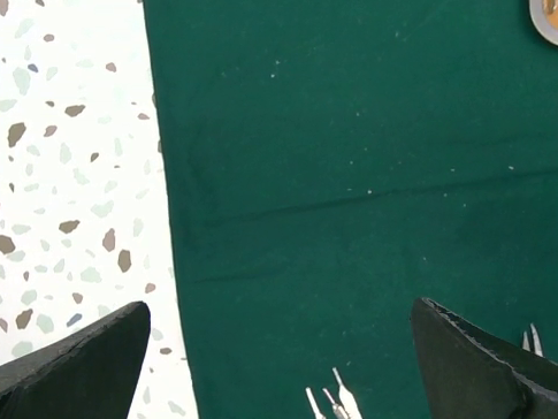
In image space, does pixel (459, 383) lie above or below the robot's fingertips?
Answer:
In the 2D image, pixel (459, 383) is below the robot's fingertips.
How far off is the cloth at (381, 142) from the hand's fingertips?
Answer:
The cloth at (381, 142) is 28.6 centimeters away.
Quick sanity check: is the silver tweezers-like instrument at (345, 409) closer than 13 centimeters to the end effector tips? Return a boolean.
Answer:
False
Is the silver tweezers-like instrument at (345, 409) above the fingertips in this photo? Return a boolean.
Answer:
False.
